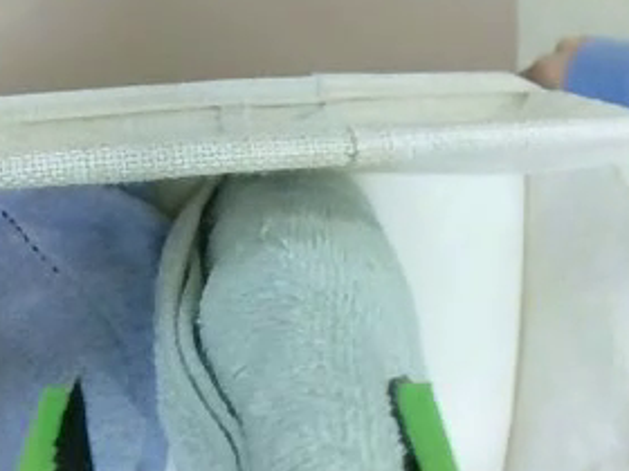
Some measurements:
- How far away does the lavender-blue cone towel at (21, 344) sit from the point where this was shot? I need it in metres.
- About 0.229 m.
- What is the direct line distance between the surface at (5, 393) and the grey-green cone towel at (284, 400)? I need it in metres.
- About 0.123 m.
- Who's closer to the camera, the surface at (517, 299) or the grey-green cone towel at (284, 400)?
- The grey-green cone towel at (284, 400).
- What depth would a depth sensor at the camera report for the surface at (625, 250)? I need it in metres.
- About 0.289 m.
- Camera distance of the surface at (5, 393)? I need it in metres.
- About 0.222 m.
